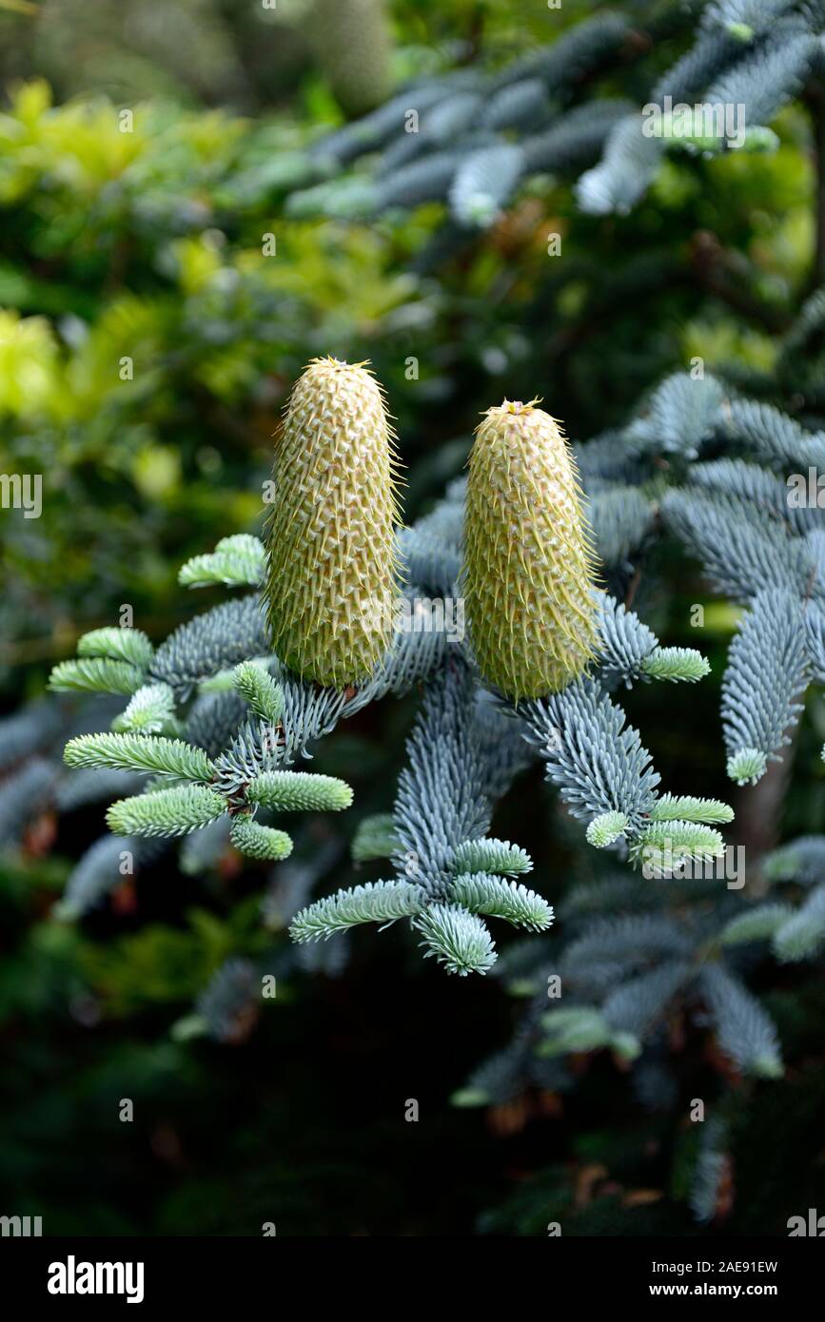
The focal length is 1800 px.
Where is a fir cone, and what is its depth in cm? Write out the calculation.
Pixel: (332, 528)
Edge pixels: (329, 687), (335, 359)
Size in pixels = √((335 - 329)² + (687 - 359)²) = 328 px
Real size ≈ 14.5 cm
Distance = focal length × real size / size in pixels = 1800 × 14.5 / 328 = 79.6 cm
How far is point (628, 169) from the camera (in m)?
1.066
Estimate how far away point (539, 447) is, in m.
0.790
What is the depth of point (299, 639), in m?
0.805
